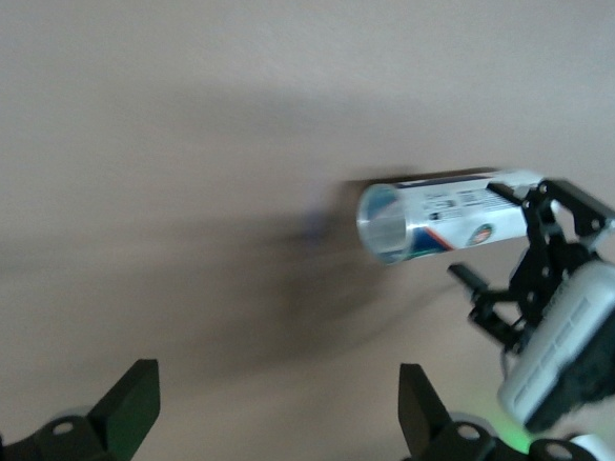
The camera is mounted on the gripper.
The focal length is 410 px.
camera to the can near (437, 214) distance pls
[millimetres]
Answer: about 353 millimeters
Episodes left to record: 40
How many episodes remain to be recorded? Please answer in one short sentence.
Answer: There are 40 episodes left to record.
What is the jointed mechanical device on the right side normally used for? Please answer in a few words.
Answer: Gripping and holding objects
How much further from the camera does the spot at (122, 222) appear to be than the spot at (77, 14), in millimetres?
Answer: about 52 millimeters
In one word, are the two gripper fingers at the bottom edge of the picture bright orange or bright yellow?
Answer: Black
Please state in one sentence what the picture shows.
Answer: A robotic gripper on the right holds a printed cylindrical container in front of a plain pale surface with blurred shadows, while two dark gripper fingers appear at the bottom edge.
